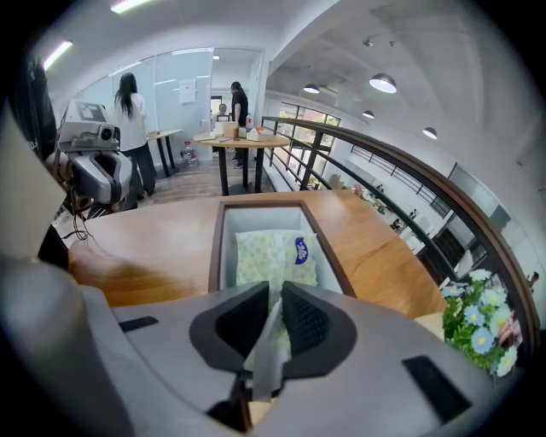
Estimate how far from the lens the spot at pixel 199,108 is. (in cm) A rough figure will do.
192 cm.
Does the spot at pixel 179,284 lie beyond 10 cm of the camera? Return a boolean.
True
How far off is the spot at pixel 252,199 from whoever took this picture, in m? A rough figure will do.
0.36 m.
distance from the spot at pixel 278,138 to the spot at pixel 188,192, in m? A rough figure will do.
1.46 m.
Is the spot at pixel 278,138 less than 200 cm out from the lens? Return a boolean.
True
